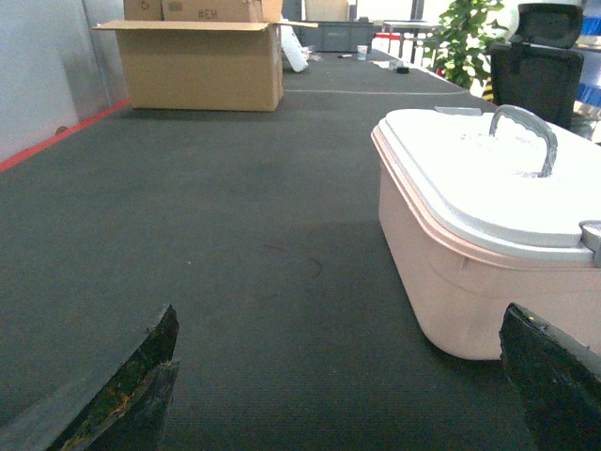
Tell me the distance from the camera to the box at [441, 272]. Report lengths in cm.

31.2 cm

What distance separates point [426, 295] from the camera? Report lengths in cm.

34.7 cm

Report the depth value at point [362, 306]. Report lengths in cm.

42.2 cm

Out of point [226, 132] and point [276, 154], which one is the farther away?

point [226, 132]

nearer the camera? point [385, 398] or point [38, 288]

point [385, 398]

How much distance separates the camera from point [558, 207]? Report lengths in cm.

28.1 cm

